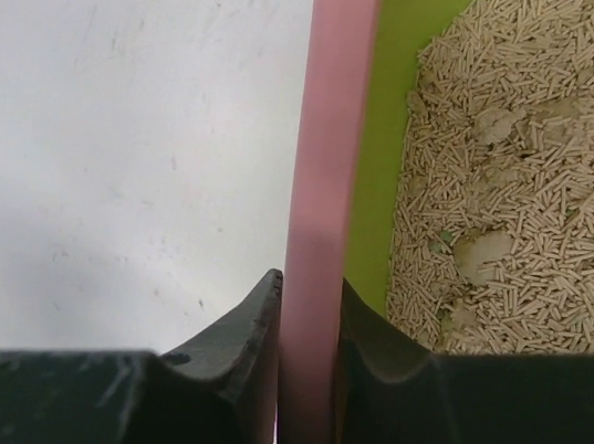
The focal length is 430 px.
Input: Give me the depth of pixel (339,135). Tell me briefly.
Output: Estimated at 8.1cm.
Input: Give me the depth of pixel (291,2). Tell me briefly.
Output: Estimated at 24.0cm.
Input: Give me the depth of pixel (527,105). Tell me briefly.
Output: Estimated at 17.6cm.
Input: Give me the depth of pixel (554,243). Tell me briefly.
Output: Estimated at 16.5cm.
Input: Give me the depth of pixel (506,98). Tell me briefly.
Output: Estimated at 17.9cm.
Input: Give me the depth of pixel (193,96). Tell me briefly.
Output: Estimated at 26.7cm.
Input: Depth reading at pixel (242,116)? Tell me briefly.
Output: It's roughly 25.3cm from the lens.
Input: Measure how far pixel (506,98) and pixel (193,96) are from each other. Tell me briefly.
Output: Somewhere around 17.8cm.
